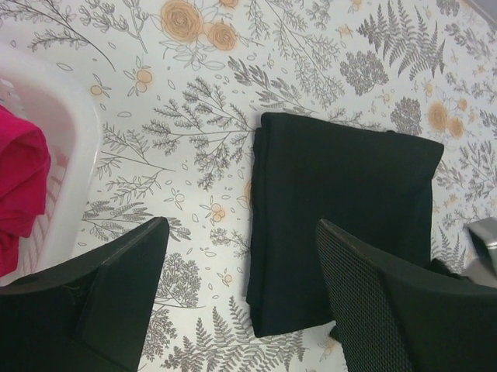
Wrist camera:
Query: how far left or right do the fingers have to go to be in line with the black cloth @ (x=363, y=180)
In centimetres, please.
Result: 14.0 right
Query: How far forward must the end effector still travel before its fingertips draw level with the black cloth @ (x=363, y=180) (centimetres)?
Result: 15.2
